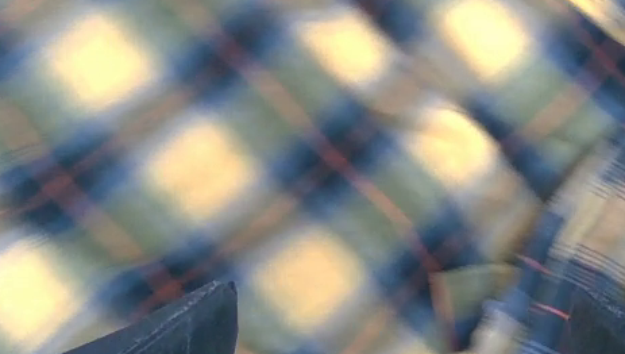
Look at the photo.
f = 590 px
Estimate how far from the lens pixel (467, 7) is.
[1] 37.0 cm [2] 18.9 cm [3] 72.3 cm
1

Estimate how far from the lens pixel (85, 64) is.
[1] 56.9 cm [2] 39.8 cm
2

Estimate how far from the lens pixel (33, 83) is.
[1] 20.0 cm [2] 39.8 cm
2

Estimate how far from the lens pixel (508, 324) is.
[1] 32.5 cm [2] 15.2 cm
1

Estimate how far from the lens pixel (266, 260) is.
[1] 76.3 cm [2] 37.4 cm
2

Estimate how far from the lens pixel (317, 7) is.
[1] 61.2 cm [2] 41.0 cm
2

